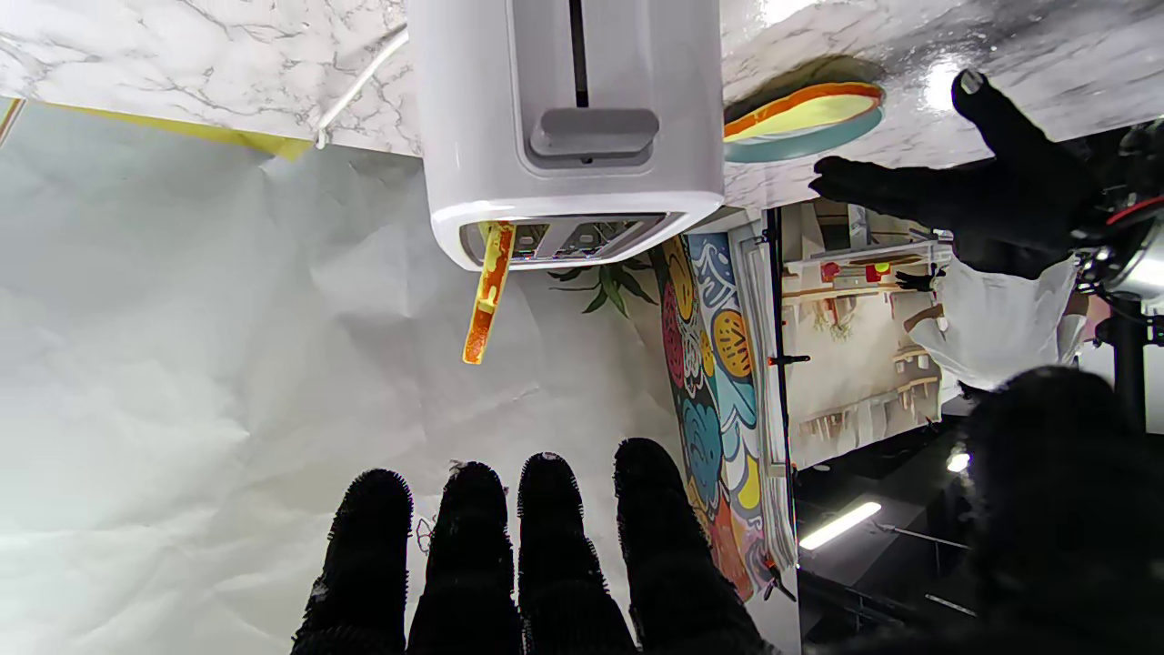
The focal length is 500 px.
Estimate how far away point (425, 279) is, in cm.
92.3
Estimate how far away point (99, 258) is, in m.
0.587
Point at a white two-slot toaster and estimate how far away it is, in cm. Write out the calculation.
Pixel: (563, 101)
Endpoints: (421, 137), (722, 126)
Apparent size = √((722 − 421)² + (137 − 126)²) = 301 px
Actual size ≈ 12.4 cm
Depth = focal length × actual size / apparent size = 500 × 12.4 / 301 = 20.6 cm
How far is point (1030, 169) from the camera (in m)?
0.331
